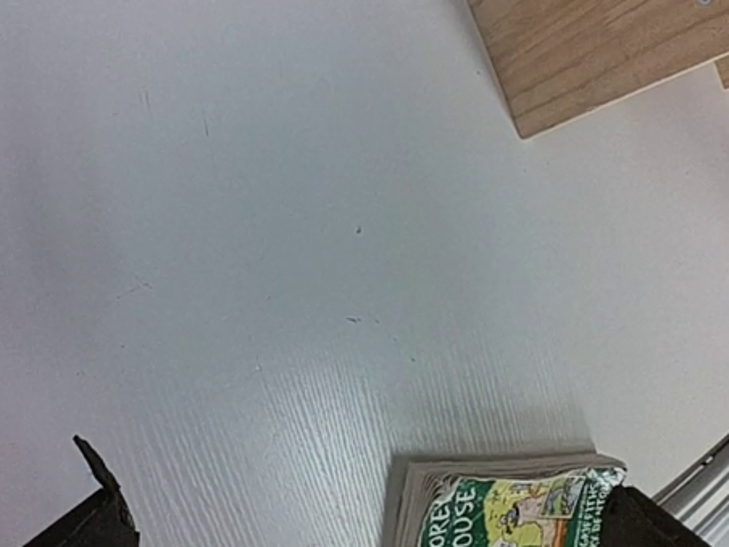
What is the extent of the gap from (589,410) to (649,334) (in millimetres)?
106

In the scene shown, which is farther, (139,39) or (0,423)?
(139,39)

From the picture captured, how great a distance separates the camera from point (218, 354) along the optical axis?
0.34 m

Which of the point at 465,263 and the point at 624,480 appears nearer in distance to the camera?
the point at 465,263

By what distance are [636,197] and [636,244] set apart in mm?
47

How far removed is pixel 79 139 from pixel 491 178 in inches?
12.06

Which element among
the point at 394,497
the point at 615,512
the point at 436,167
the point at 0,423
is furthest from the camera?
the point at 436,167

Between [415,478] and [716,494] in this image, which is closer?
[415,478]

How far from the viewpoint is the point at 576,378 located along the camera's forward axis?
1.466 feet

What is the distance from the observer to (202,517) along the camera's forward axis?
1.078 feet

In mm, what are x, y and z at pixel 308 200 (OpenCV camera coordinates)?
(-38, -49, 370)

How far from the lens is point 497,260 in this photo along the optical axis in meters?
0.42

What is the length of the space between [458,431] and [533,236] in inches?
6.64

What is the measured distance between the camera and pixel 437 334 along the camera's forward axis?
400 millimetres

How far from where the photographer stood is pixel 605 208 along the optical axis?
1.551 feet

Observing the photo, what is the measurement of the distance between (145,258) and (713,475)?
60.9 centimetres

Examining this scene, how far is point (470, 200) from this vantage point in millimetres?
418

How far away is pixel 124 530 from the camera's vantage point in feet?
0.30

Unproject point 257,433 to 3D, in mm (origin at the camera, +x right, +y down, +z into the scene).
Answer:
(-70, 105, 347)

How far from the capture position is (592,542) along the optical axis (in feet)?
1.36

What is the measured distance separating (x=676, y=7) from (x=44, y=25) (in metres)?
0.41

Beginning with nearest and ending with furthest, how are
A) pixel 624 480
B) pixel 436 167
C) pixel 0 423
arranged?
1. pixel 0 423
2. pixel 436 167
3. pixel 624 480

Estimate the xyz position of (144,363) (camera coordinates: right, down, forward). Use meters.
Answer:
(-0.138, 0.058, 0.324)
